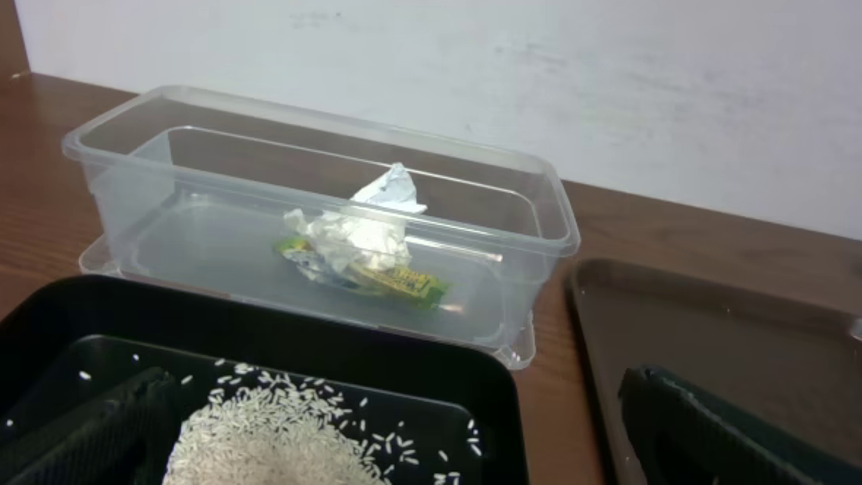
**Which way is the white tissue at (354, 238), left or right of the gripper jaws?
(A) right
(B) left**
B

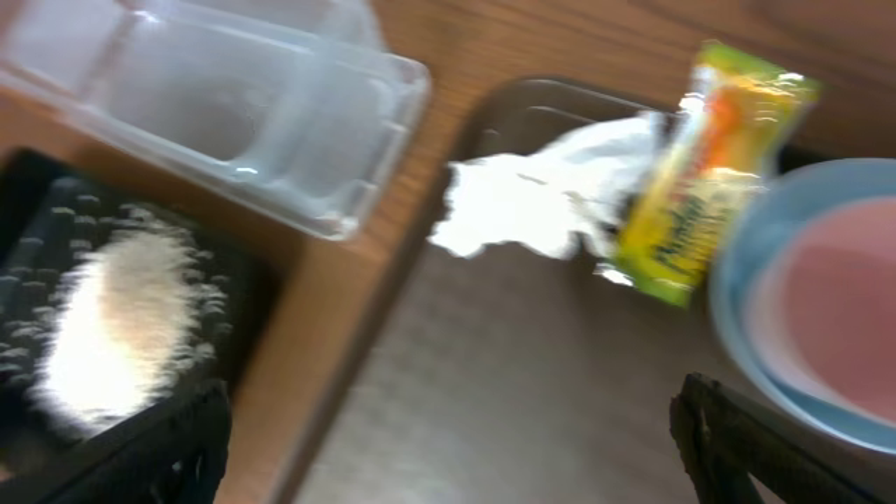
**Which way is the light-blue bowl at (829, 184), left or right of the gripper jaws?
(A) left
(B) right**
B

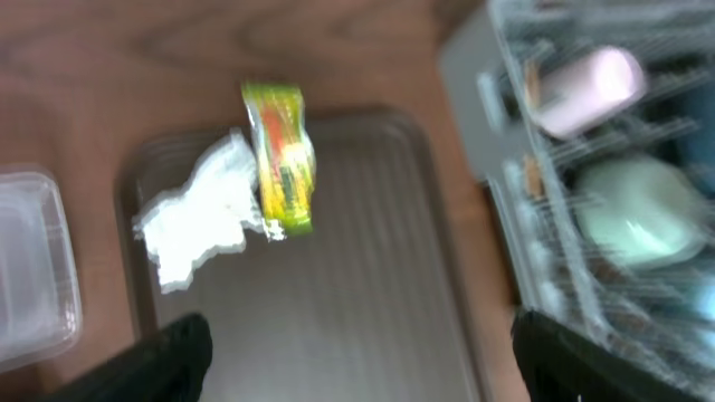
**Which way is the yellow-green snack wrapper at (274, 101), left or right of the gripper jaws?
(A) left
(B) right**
A

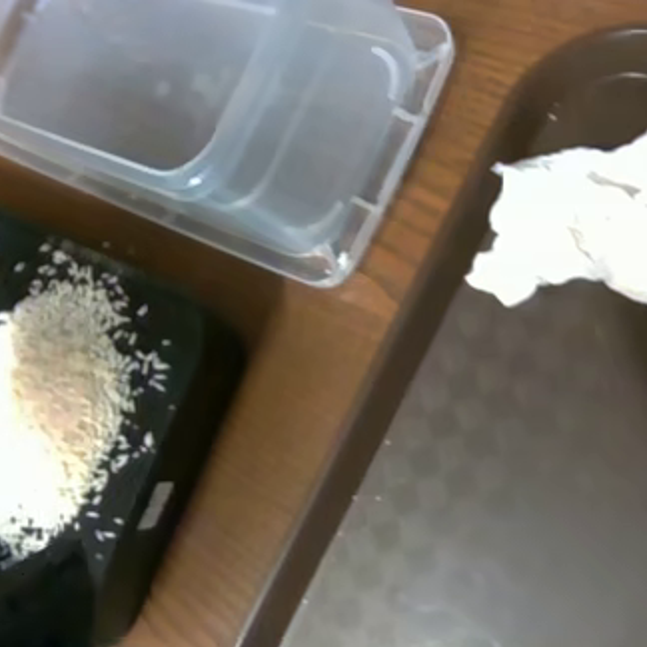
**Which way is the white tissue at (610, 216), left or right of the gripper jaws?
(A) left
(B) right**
B

